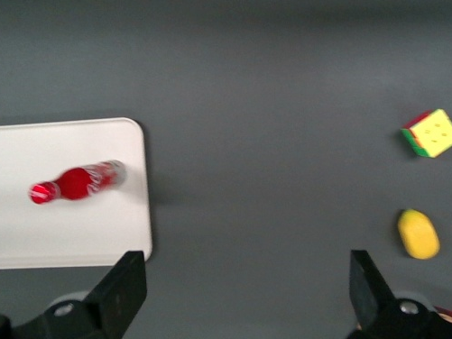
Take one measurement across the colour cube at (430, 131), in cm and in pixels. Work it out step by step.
Actual size ≈ 6.6 cm
Opposite edges: (419, 116), (444, 151)
Apparent size = √((444 - 419)² + (151 - 116)²) = 43 px
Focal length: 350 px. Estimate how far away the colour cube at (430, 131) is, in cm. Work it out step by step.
Distance = focal length · actual size / apparent size = 350 · 6.6 / 43 = 53.7 cm
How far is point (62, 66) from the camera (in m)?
0.633
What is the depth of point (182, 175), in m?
0.620
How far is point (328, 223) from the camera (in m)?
0.604
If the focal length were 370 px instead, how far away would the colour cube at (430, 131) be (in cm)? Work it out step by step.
Distance = focal length · actual size / apparent size = 370 · 6.6 / 43 = 56.8 cm
